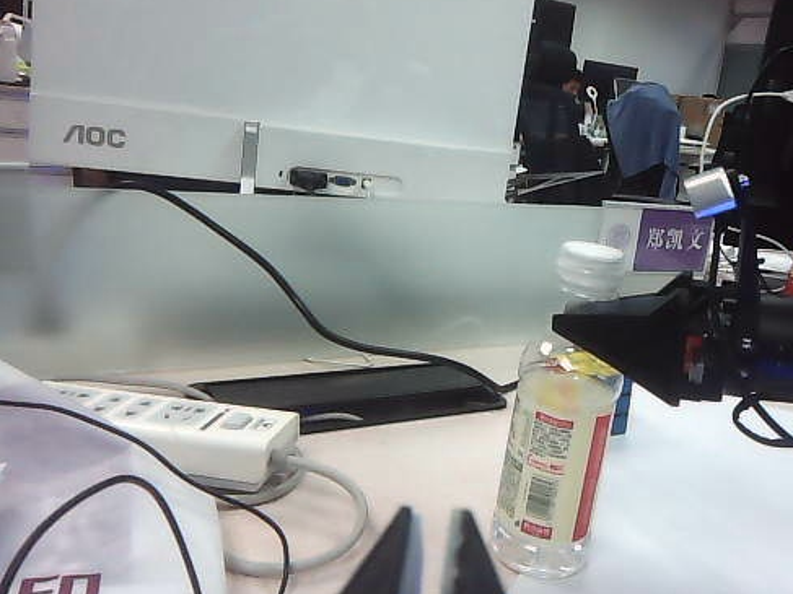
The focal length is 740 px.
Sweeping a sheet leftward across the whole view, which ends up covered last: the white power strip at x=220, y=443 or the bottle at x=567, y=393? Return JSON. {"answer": "the white power strip"}
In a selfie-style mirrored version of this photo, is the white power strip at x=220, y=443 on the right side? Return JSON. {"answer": "yes"}
